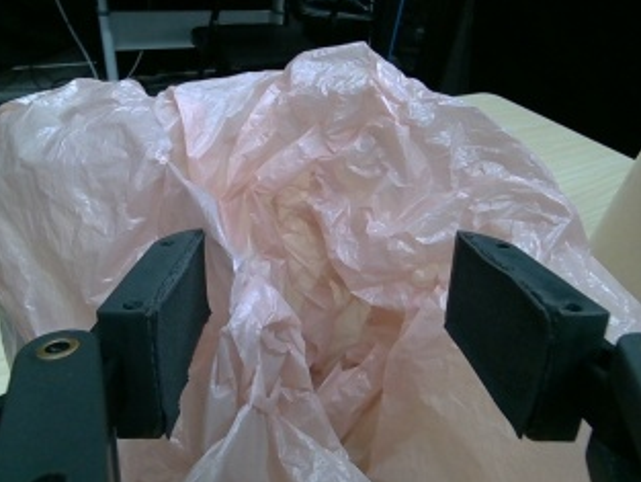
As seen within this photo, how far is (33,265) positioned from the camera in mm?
128

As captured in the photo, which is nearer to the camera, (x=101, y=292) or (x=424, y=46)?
(x=101, y=292)

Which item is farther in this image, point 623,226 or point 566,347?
point 623,226

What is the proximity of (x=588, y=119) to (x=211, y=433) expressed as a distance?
1.531m

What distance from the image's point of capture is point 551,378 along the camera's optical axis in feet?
0.240

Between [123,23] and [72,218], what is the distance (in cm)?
197.1

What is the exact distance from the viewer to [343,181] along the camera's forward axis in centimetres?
17.7

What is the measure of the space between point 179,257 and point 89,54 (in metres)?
2.241

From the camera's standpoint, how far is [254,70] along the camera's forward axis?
1321 mm

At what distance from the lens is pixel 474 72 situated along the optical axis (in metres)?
1.652

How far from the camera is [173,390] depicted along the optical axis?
0.249ft

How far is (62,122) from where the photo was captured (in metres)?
0.146

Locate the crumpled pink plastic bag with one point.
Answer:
(308, 232)

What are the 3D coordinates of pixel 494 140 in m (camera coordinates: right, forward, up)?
(0.068, 0.178, 0.039)

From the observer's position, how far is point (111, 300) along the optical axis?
0.068 metres

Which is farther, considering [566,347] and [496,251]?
[496,251]

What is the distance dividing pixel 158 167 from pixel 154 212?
14 millimetres

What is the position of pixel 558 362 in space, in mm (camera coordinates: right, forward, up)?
(37, 72, -19)
